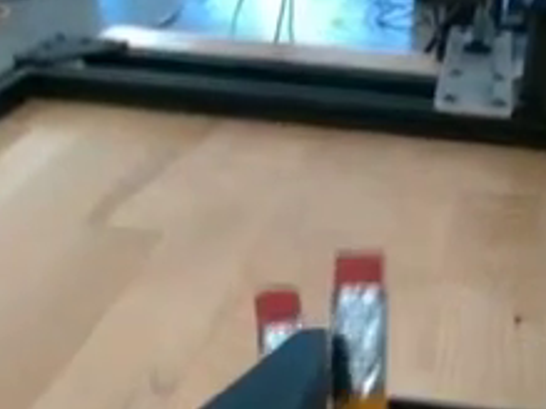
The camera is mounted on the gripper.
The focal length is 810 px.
closer one (the spot at (178, 407), the spot at (422, 58)):
The spot at (178, 407).
the spot at (472, 163) distance from lens:
18.9 inches.
the spot at (108, 275) range from camera:
14.8 inches.
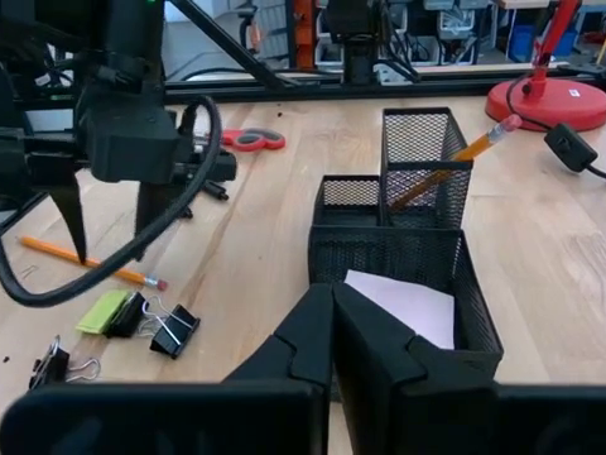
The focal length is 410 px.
closer one (the spot at (316, 254), the spot at (115, 70)):
The spot at (115, 70).
the spot at (453, 220) distance from lens:
11.3 inches.
the spot at (332, 132) range from camera:
22.6 inches.
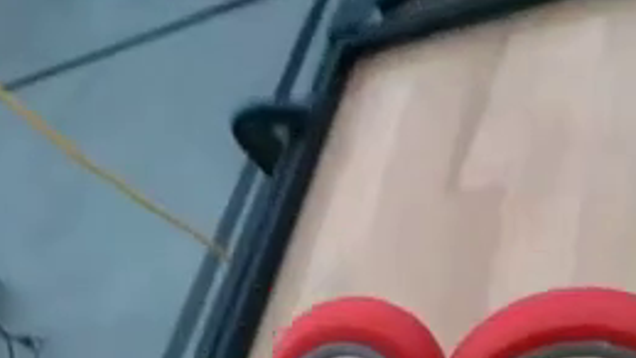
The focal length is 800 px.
closer one (the spot at (158, 64), the spot at (205, 133)):
The spot at (205, 133).
the spot at (153, 148) distance from lens:
101.5 inches.
the spot at (349, 226) range from camera:
19.7 inches.
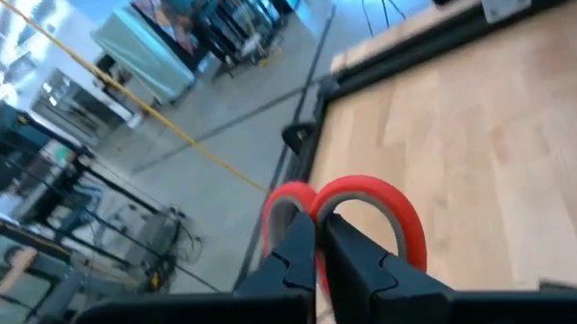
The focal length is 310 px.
closer one (the spot at (233, 95), the spot at (53, 183)):
The spot at (53, 183).
the spot at (76, 169) distance from lens:
90.0 inches.
the spot at (427, 53) range from camera:
18.6 inches.
